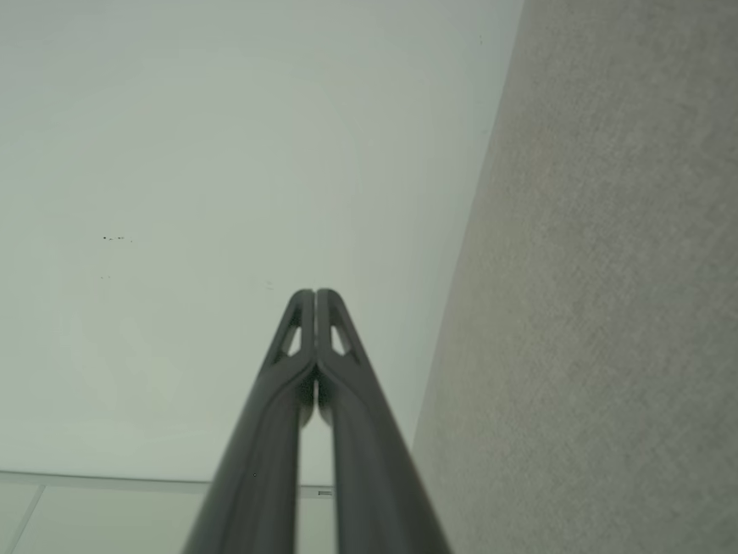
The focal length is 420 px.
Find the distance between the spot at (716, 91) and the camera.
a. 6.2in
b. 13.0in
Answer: a. 6.2in
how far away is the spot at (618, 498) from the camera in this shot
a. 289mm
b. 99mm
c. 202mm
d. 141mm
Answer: c. 202mm
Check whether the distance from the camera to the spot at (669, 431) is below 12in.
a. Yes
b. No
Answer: a. Yes
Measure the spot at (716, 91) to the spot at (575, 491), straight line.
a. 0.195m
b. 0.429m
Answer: a. 0.195m
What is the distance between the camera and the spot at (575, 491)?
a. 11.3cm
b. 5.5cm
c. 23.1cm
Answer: c. 23.1cm
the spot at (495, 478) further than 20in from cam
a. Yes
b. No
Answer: b. No
